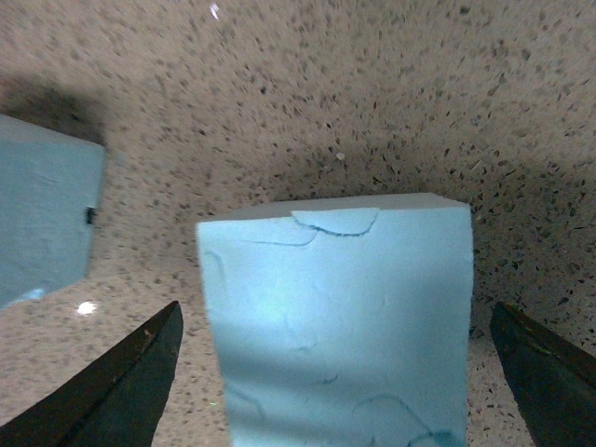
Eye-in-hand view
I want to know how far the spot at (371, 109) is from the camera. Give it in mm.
127 mm
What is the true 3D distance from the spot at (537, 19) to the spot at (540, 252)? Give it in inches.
2.9 in
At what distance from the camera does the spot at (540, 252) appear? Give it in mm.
124 mm
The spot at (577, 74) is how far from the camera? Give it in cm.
11.3 cm
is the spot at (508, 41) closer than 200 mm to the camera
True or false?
True
